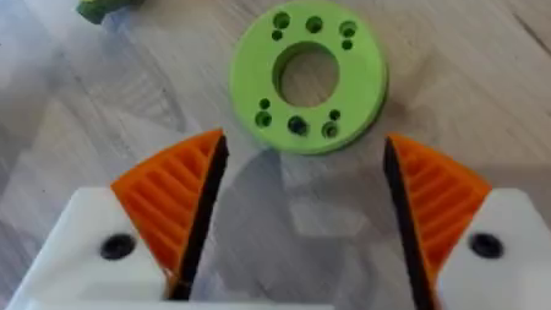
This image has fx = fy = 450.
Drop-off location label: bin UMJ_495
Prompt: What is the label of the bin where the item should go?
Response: UMJ_495

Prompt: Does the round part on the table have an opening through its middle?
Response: Yes, there is a large round hole in its centre.

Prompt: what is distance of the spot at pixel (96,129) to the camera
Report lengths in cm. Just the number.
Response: 29.5

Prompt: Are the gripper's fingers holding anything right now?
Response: No, they're empty.

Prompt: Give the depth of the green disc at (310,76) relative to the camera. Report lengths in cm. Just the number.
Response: 26.6

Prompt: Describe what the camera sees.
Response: A bright green ring-shaped part with several small holes lies on a pale wooden-looking surface. Two gripper fingers with orange ribbed sections, dark inner pads and white mounts reach in from the lower edge, and part of another green object shows at the top left.

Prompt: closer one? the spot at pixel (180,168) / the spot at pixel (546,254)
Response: spot at pixel (546,254)

